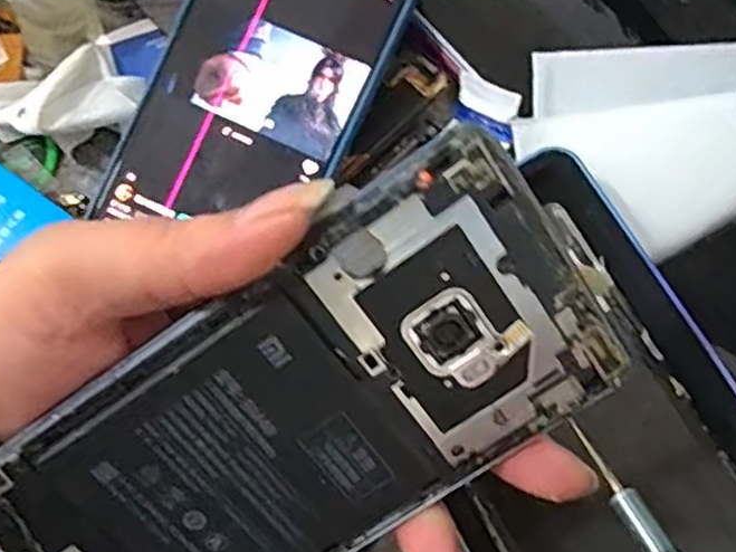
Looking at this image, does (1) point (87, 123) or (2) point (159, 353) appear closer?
(2) point (159, 353)

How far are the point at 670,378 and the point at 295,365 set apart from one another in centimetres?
12.8

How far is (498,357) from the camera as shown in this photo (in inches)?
6.81

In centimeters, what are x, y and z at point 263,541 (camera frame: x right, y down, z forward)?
(-2.7, 6.8, 18.3)

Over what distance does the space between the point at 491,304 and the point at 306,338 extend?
4.4 centimetres

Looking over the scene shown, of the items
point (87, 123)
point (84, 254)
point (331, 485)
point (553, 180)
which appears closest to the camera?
point (84, 254)

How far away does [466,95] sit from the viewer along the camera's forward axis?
0.289 meters

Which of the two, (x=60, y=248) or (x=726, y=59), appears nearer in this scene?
(x=60, y=248)

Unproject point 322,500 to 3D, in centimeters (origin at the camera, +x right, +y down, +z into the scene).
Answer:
(-1.2, 5.6, 18.1)

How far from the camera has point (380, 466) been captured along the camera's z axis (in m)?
0.180

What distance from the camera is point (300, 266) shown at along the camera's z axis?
16.2 centimetres

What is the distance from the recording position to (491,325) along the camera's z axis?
170 mm

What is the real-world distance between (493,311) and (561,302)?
16mm

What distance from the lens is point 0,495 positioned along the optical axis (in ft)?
0.568

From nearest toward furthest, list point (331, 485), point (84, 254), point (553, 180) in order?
point (84, 254) < point (331, 485) < point (553, 180)

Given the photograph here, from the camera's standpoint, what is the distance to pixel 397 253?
163 mm

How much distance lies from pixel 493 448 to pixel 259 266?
2.95 inches

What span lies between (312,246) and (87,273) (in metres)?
0.049

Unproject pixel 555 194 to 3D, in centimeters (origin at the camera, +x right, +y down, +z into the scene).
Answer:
(6.3, -2.7, 24.6)

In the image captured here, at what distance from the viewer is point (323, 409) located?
17.4 centimetres

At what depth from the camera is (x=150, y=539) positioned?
181mm

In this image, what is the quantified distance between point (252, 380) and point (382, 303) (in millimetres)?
36

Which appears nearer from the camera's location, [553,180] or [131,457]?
[131,457]
